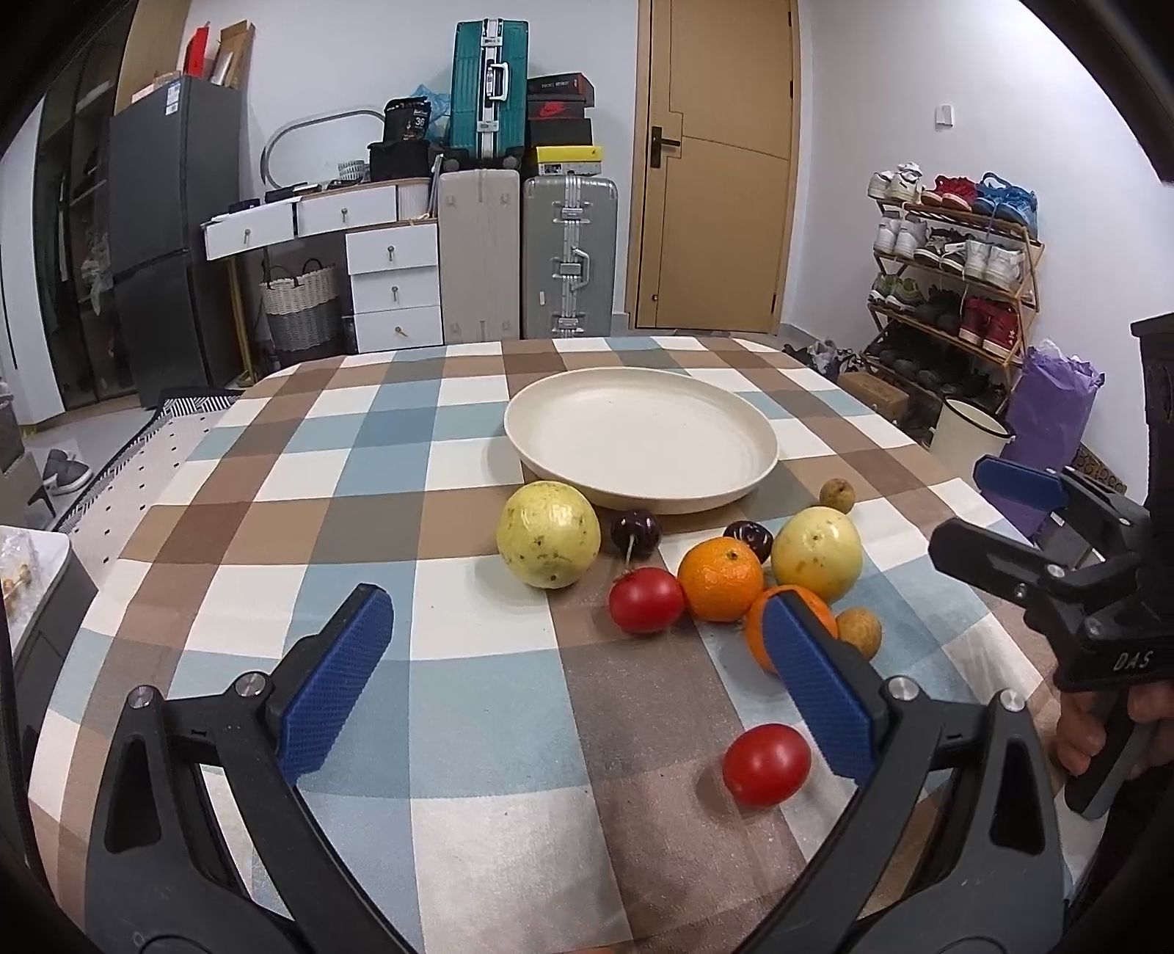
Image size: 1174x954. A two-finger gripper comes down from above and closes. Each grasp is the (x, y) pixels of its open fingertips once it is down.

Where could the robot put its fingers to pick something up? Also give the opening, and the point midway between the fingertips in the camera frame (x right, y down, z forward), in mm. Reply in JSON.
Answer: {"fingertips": [[710, 729], [801, 820]], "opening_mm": 54, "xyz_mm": [66, 115, 125]}

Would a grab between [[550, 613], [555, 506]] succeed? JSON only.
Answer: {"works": true}

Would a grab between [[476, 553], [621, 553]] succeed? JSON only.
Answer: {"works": true}

